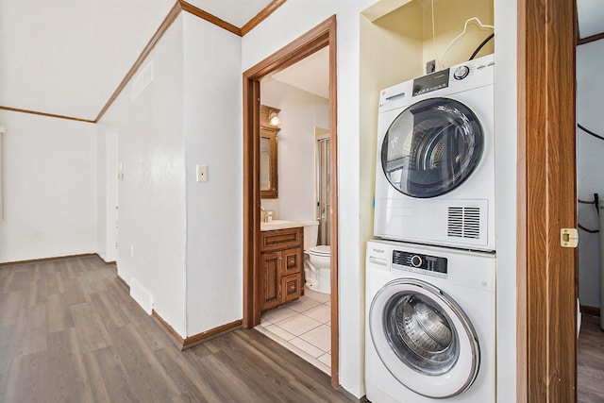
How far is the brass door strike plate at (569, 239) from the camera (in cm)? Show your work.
Endpoints: (569, 228), (569, 248)
Physical size ~ 6.1 cm
Apparent size = 248 - 228 = 20 px
Focal length ~ 280 px
Distance from the camera = focal length * physical size / apparent size = 280 * 6.1 / 20 = 85.4 cm
